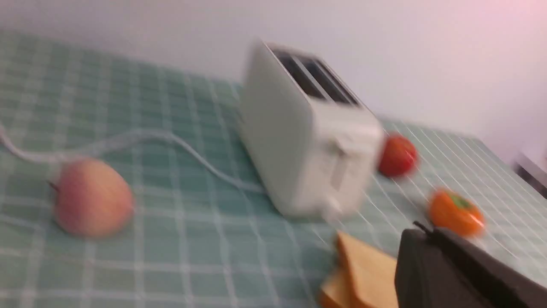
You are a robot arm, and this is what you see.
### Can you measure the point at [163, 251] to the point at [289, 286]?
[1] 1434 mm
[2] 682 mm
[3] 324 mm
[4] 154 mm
4

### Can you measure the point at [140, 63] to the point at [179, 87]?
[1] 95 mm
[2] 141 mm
1

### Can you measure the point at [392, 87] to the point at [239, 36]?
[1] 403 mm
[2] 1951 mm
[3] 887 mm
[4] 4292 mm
1

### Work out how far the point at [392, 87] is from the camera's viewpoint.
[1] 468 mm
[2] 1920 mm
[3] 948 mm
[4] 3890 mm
3

